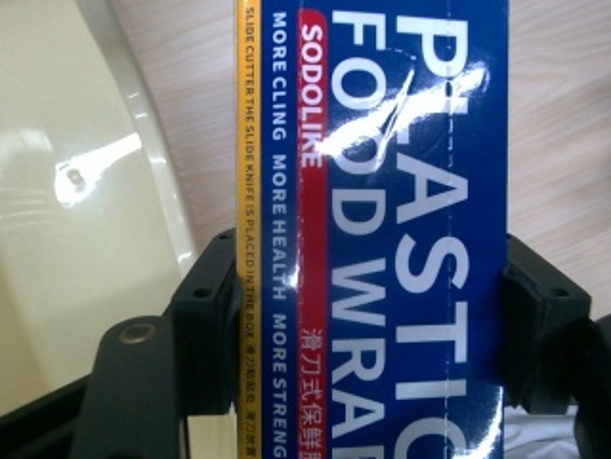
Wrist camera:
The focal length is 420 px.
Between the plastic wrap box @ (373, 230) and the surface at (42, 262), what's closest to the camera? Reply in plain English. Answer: The plastic wrap box @ (373, 230) is the nearer one.
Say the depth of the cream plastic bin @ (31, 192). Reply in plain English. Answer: Depth: 0.310 m.
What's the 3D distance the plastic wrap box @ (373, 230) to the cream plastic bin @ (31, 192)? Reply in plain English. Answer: Roughly 0.315 m.
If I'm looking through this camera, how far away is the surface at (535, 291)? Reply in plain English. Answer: Its depth is about 0.074 m.
